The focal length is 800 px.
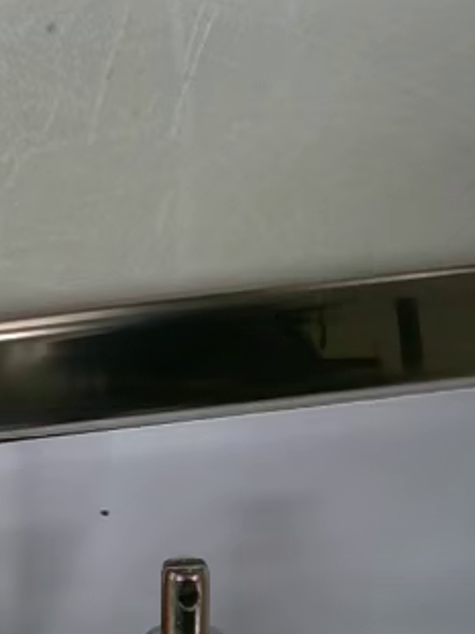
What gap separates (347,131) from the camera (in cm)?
10.9

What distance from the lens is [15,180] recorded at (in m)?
0.105

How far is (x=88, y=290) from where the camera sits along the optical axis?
0.110m

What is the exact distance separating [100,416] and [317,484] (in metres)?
0.034

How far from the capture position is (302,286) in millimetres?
113

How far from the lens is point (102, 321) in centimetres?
11.0

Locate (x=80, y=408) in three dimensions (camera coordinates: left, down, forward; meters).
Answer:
(0.022, 0.013, 0.112)

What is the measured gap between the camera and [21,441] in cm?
11.2

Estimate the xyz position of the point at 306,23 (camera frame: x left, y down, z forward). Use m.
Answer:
(-0.009, -0.037, 0.106)

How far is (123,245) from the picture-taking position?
10.9 cm

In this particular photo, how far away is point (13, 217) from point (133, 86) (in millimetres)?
23

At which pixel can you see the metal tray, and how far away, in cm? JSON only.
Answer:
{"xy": [229, 351], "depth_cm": 11.3}

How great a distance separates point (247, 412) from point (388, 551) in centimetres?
3.2

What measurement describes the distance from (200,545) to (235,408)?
2.2 cm

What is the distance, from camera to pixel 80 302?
110 millimetres
